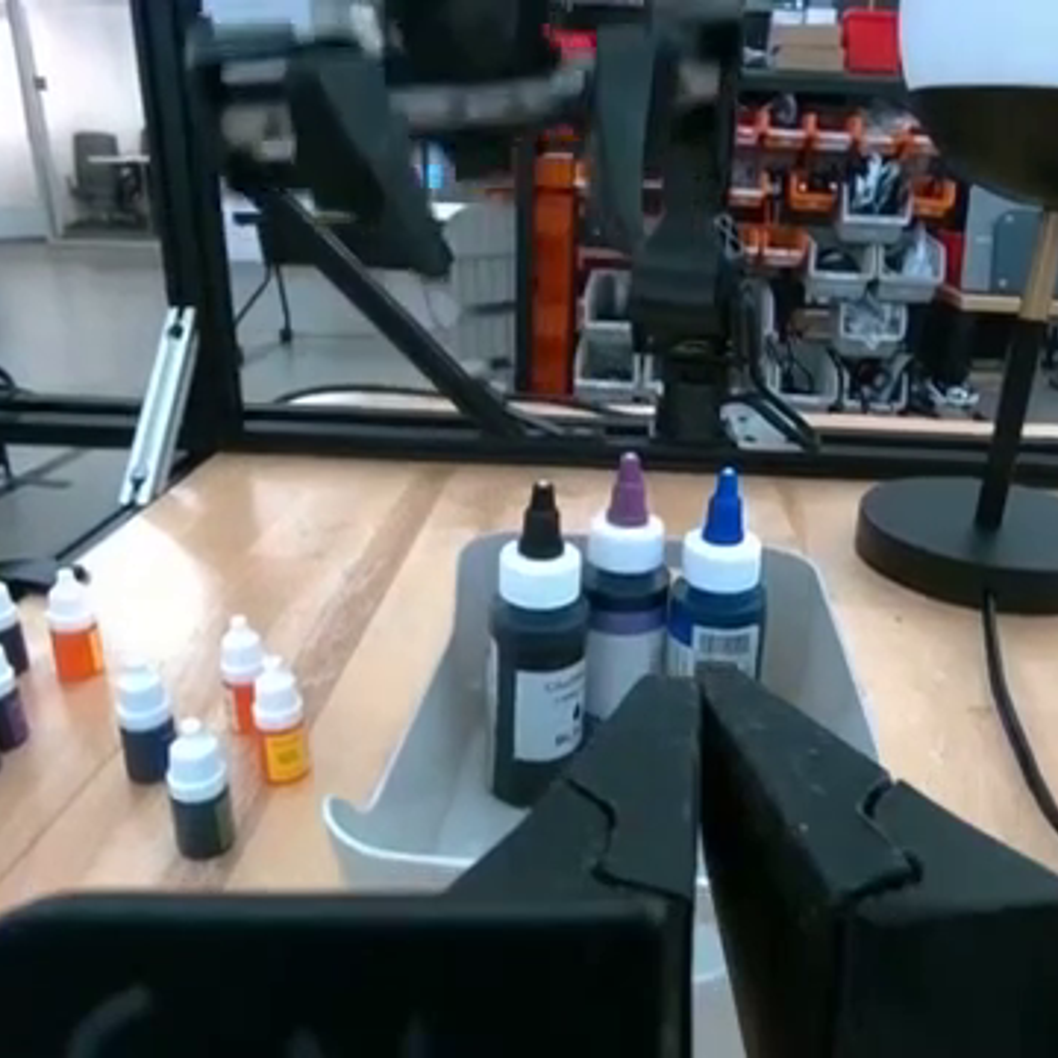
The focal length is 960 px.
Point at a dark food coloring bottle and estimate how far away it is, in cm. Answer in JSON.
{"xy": [542, 612], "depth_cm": 31.7}
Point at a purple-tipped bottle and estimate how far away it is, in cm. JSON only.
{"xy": [627, 571], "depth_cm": 33.9}
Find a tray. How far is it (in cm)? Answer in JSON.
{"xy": [430, 824], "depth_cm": 32.0}
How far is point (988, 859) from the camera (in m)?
0.061
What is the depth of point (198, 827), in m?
0.316
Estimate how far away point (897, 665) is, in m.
0.459
